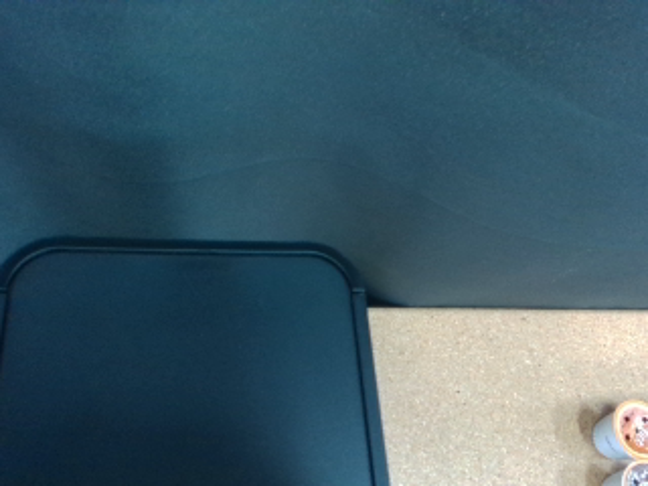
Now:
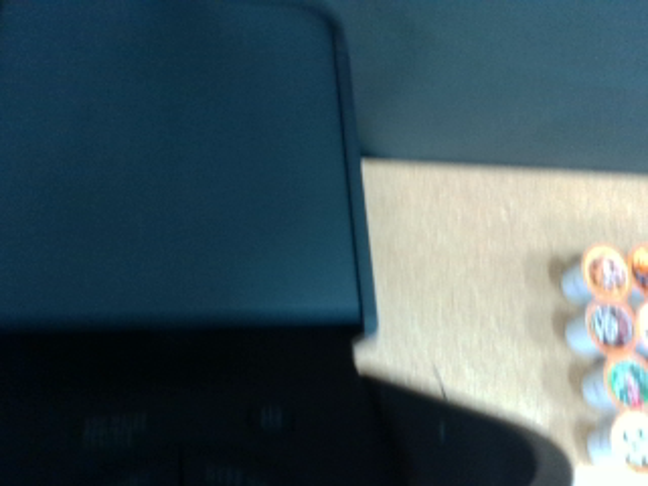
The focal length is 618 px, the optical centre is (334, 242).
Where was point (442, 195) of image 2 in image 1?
[462, 343]
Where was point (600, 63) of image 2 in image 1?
[619, 236]
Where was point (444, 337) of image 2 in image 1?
out of view
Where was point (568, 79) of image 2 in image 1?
[586, 248]
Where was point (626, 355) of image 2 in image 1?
out of view
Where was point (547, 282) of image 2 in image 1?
[579, 435]
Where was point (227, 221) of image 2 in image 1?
out of view
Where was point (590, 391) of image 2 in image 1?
out of view
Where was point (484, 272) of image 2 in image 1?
[512, 427]
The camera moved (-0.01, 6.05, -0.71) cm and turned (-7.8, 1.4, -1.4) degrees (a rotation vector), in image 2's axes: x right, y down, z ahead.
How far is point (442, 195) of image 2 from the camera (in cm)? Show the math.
Match in image 1: (462, 343)
Lens distortion: small
Corrected for the turn = (462, 343) rotated by (7.8, -1.4, 1.4) degrees = (443, 261)
Disparity in y = 261 - 195 = 66 px
Pixels from centre = 261 - 242 = 19 px
Depth = (focal length * move down - pixels from centre * move ahead) / disparity = (618 * 6.05 - 19 * (-0.71)) / 66 = (3738.9 - (-13.49)) / 66 = 3752.39 / 66 = 56.9 cm
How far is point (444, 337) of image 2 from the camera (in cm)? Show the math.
Match in image 1: out of view, so can't triangulate
Depth ≈ 52.9 cm
